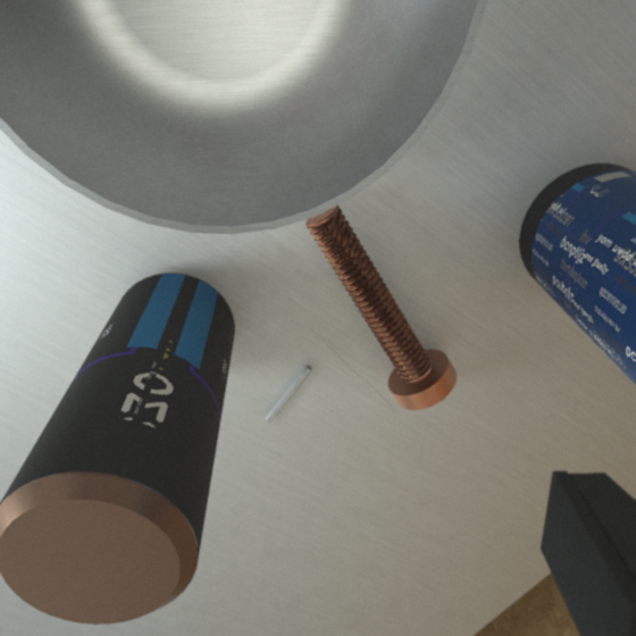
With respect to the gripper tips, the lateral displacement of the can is 3.5 cm left.
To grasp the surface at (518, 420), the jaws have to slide right.
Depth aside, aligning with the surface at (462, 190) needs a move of 7.3 cm right and 2.2 cm up.
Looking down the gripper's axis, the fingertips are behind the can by 4.3 cm.
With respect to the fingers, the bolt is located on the right.
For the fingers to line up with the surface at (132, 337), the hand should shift 5.1 cm left.
